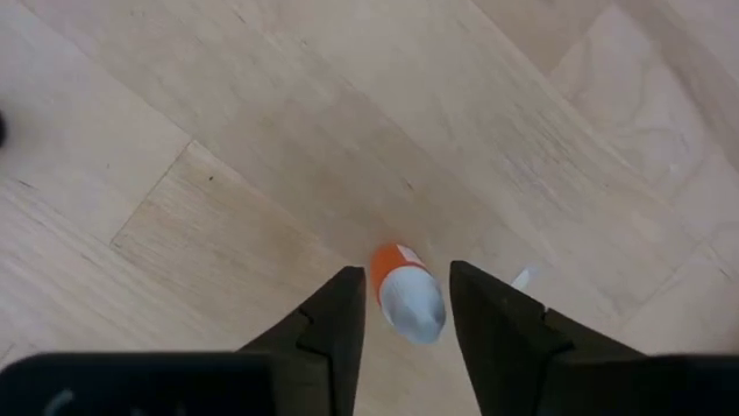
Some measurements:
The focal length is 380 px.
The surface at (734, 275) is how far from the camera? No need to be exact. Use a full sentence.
Relative to the camera, the surface at (734, 275) sits at a depth of 16cm.
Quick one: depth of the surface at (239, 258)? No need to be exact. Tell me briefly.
From the lens, the surface at (239, 258) is about 14cm away.
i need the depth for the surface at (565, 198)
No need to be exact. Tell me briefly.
The surface at (565, 198) is at a depth of 15cm.
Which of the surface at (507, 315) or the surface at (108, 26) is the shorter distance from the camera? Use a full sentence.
Of the surface at (507, 315) and the surface at (108, 26), nearest the camera position is the surface at (507, 315).
